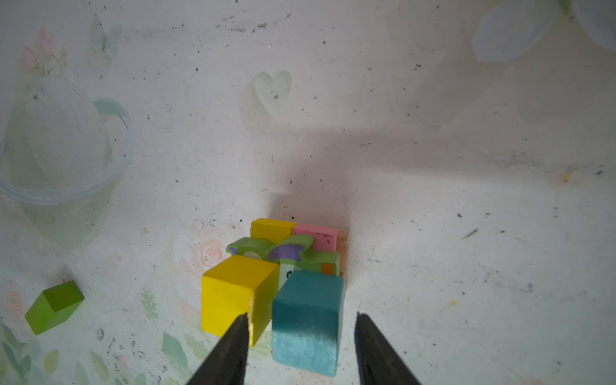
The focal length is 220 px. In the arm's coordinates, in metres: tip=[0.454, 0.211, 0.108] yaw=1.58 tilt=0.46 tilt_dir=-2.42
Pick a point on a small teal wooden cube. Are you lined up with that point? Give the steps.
Small teal wooden cube: at (306, 306)
Spot straight below the gripper: (300, 326)
Offset right in the picture ~ 0.003 m
Offset up in the picture ~ 0.009 m
Picture right, in the arm's axes = (cos(yaw), sin(yaw)) = (cos(1.58), sin(1.58)) = (-0.009, 1.000)
Picture up, in the arm's axes = (-sin(yaw), cos(yaw)) = (-1.000, -0.009)
Move = offset right * picture right + offset up * picture up = 0.003 * (-0.009, 1.000) + 0.009 * (-1.000, -0.009) = (-0.009, 0.003) m
Goal = tip + move = (0.454, 0.211) + (-0.009, 0.003) = (0.445, 0.214) m
Distance to move = sqrt((-0.009)**2 + 0.003**2) = 0.009 m
Lined up (within 0.02 m)? 0.009 < 0.02, so yes
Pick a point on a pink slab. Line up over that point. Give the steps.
Pink slab: at (326, 234)
Spot straight below the gripper: (300, 326)
Offset right in the picture ~ 0.002 m
Offset up in the picture ~ 0.026 m
Picture right, in the arm's axes = (cos(yaw), sin(yaw)) = (cos(1.58), sin(1.58)) = (-0.009, 1.000)
Picture up, in the arm's axes = (-sin(yaw), cos(yaw)) = (-1.000, -0.009)
Move = offset right * picture right + offset up * picture up = 0.002 * (-0.009, 1.000) + 0.026 * (-1.000, -0.009) = (-0.026, 0.002) m
Goal = tip + move = (0.454, 0.211) + (-0.026, 0.002) = (0.428, 0.213) m
Distance to move = sqrt((-0.026)**2 + 0.002**2) = 0.026 m
Already lined up (within 0.02 m)? 0.026 >= 0.02, so no
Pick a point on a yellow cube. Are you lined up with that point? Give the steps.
Yellow cube: at (274, 230)
Spot straight below the gripper: (300, 326)
Offset right in the picture ~ -0.033 m
Offset up in the picture ~ 0.026 m
Picture right, in the arm's axes = (cos(yaw), sin(yaw)) = (cos(1.58), sin(1.58)) = (-0.009, 1.000)
Picture up, in the arm's axes = (-sin(yaw), cos(yaw)) = (-1.000, -0.009)
Move = offset right * picture right + offset up * picture up = -0.033 * (-0.009, 1.000) + 0.026 * (-1.000, -0.009) = (-0.026, -0.033) m
Goal = tip + move = (0.454, 0.211) + (-0.026, -0.033) = (0.428, 0.178) m
Distance to move = sqrt((-0.026)**2 + (-0.033)**2) = 0.042 m
Lined up (within 0.02 m)? 0.042 >= 0.02, so no
